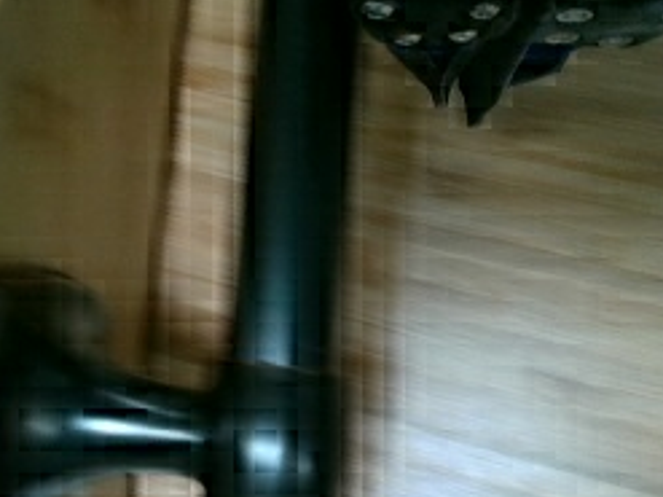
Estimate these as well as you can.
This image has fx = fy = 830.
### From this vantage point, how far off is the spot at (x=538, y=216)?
21.1cm

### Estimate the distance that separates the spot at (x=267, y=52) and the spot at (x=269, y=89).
0.7cm

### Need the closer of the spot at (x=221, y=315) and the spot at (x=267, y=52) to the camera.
the spot at (x=267, y=52)

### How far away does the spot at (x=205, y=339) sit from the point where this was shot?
21.7cm

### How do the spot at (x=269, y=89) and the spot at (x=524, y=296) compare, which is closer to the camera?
the spot at (x=269, y=89)

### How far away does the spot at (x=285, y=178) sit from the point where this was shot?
14.8cm

